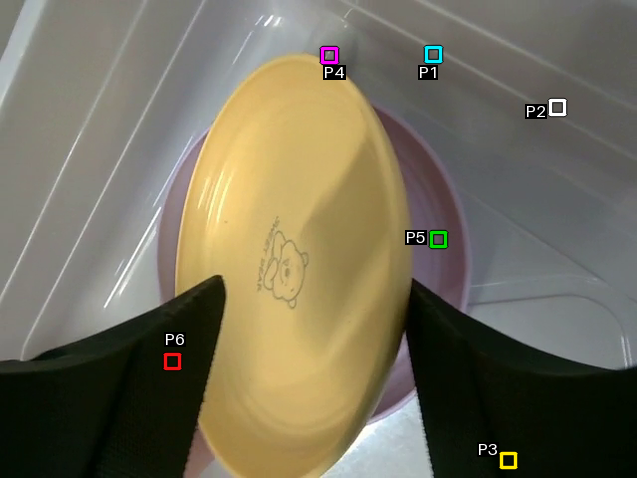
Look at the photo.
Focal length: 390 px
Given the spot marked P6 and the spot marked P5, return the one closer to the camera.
the spot marked P6

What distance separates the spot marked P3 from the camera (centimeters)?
approximately 6.7 cm

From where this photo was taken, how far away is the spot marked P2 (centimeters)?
approximately 18.4 cm

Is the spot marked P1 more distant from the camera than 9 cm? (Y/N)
Y

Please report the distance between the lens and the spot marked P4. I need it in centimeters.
approximately 23.1 cm

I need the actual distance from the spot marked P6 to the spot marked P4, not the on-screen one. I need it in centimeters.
approximately 19.5 cm

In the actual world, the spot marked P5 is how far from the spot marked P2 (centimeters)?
approximately 8.6 cm

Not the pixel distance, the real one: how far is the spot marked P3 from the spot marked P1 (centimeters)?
approximately 19.1 cm

